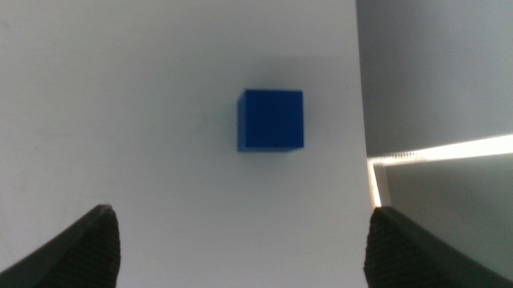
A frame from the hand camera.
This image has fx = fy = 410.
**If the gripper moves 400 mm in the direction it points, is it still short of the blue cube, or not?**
no

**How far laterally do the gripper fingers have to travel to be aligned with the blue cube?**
right: 31 mm

